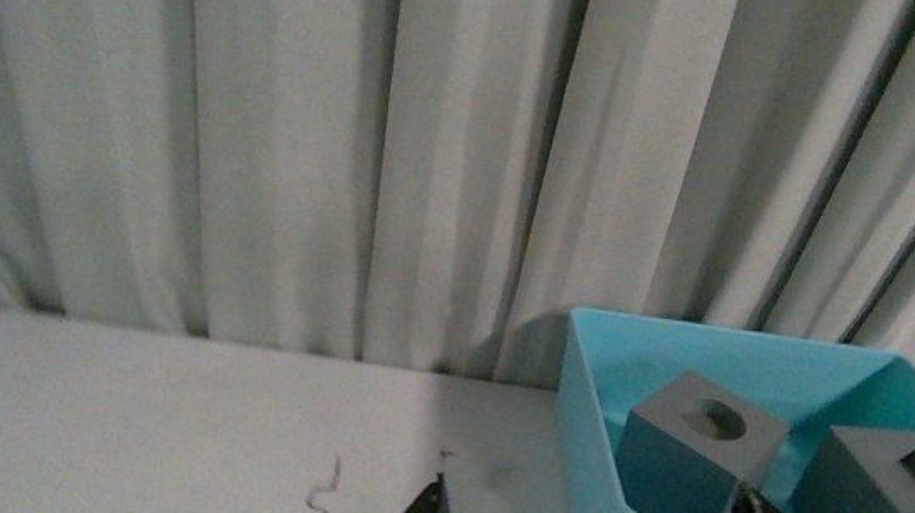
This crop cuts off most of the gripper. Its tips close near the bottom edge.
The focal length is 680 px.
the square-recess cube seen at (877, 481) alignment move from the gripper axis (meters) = right by 0.242, down by 0.243
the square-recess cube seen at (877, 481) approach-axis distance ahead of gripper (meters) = 0.277
